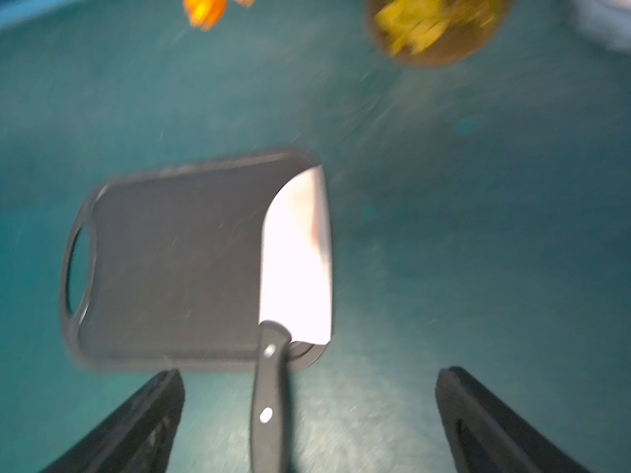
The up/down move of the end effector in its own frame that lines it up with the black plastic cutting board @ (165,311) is 10.5 centimetres down.
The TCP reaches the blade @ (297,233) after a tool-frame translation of 1.1 centimetres left, 2.9 centimetres down and 18.9 centimetres forward.
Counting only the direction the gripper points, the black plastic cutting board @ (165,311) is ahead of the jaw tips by 16.7 centimetres.
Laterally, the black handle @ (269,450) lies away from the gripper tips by 3.2 centimetres left.
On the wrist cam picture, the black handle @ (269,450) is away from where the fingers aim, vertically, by 15.9 centimetres down.
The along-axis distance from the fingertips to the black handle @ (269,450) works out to 7.0 centimetres.
